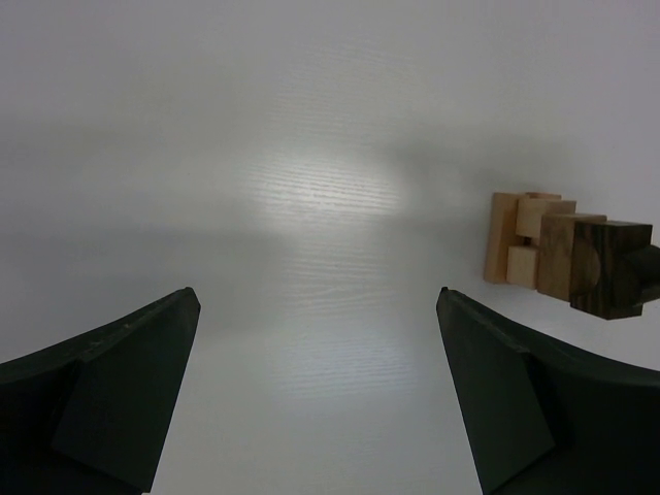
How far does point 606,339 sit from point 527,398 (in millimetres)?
393

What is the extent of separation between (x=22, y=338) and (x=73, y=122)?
136 mm

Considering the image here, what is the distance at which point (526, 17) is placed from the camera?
1.034ft

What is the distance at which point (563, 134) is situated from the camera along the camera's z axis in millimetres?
342

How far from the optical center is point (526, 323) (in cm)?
36.0

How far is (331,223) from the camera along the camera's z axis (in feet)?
0.960

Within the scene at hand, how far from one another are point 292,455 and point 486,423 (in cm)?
24.9

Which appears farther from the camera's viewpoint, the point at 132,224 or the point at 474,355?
the point at 132,224

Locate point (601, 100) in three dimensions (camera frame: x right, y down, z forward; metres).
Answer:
(0.233, -0.129, 0.349)

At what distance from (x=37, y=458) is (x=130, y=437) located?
1.28 inches

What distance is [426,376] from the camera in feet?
1.106

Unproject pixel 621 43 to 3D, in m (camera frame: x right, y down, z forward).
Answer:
(0.249, -0.177, 0.346)

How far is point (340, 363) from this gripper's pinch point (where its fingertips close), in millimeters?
177

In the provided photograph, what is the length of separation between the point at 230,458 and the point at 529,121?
353 millimetres

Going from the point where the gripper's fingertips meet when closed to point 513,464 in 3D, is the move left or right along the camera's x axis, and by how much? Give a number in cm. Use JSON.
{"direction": "right", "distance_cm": 4.6}

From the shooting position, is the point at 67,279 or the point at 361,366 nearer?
the point at 67,279

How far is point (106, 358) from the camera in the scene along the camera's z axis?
0.293ft

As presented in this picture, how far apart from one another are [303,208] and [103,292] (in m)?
0.140

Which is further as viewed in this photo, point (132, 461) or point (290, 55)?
point (290, 55)

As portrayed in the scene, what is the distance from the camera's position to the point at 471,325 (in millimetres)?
113

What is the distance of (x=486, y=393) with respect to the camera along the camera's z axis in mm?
103

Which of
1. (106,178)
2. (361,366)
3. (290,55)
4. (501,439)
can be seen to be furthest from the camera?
(361,366)

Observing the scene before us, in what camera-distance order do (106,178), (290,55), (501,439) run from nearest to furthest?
(501,439) < (106,178) < (290,55)

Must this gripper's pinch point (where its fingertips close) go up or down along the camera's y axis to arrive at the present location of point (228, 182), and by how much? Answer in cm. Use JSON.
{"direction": "up", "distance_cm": 6.2}

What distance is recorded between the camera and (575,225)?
269 millimetres

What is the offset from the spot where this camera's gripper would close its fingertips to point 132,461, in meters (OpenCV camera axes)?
(-0.044, 0.035, -0.049)

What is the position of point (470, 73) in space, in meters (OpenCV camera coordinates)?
(0.105, -0.134, 0.308)
